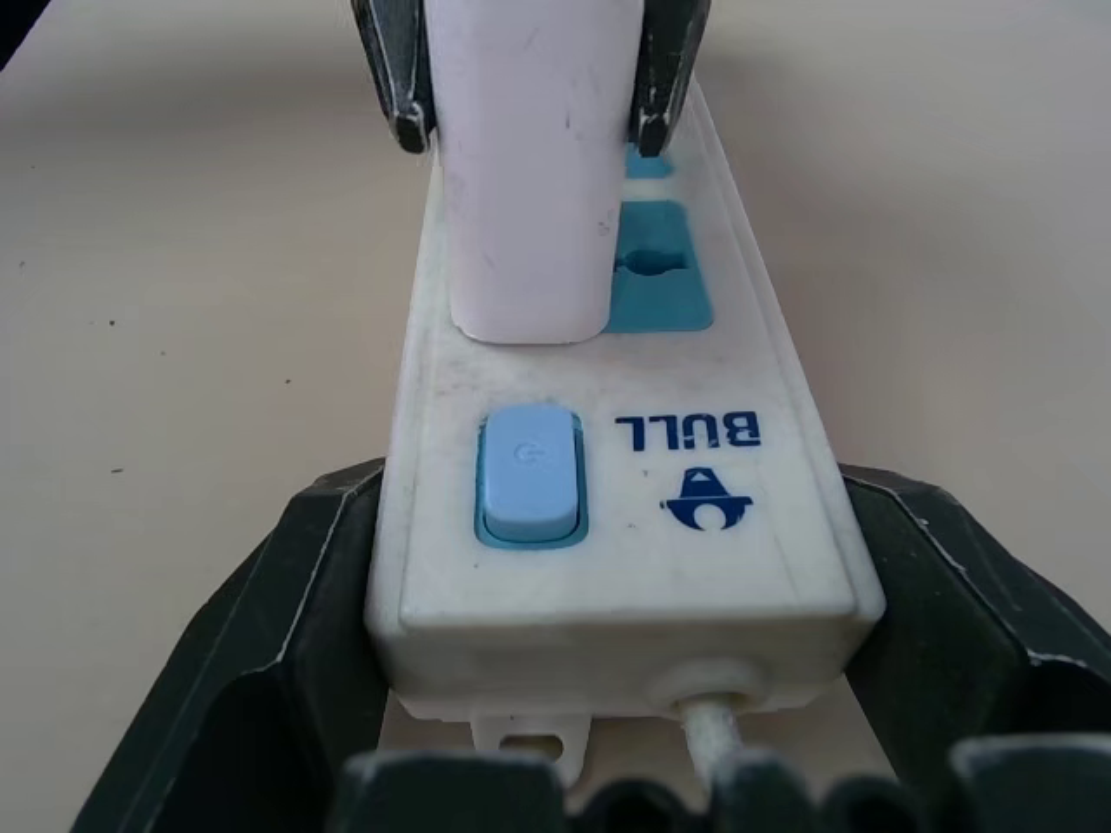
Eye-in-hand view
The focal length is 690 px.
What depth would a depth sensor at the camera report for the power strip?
7.4 cm.
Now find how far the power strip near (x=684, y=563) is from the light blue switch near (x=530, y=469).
2.0 cm.
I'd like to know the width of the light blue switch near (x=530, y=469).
1.1 cm.
